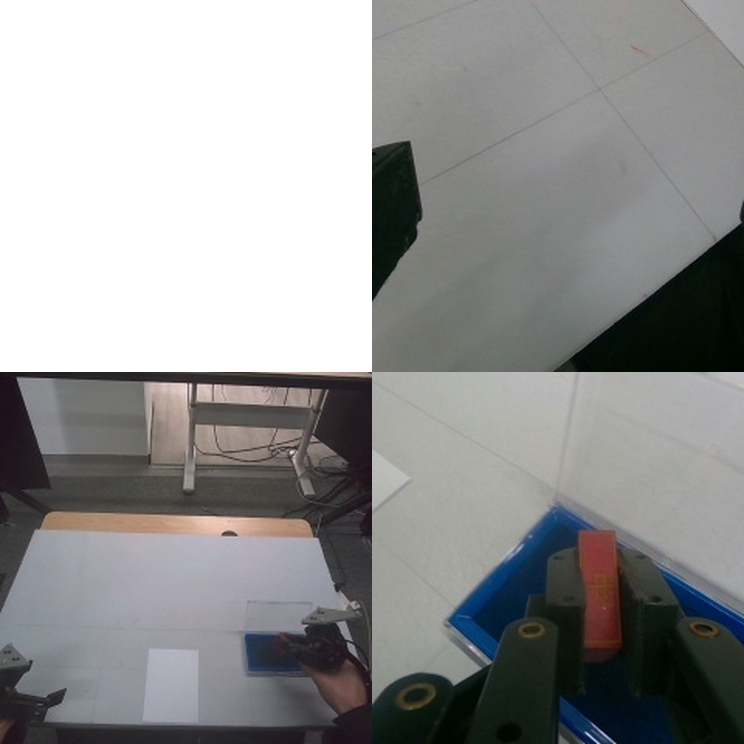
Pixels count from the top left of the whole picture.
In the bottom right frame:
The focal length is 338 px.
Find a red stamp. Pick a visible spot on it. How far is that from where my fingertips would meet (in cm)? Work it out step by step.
Where the fingertips would meet: pixel (593, 577), depth ~ 11.2 cm
Red stamp: pixel (598, 597), depth ~ 9.3 cm
Ahead = object depth - fingertip depth = 9.3 - 11.2 = -1.9 cm
Right of the fingertips ~ 0.0 cm
Down from the fingertips ~ 0.5 cm
Straight-line distance = sqrt(ahead**2 + right**2 + down**2) = sqrt((-1.9)**2 + 0.0**2 + 0.5**2) = 2.0 cm
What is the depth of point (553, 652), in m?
0.065
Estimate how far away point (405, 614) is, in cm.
18.2
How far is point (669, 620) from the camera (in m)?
0.075
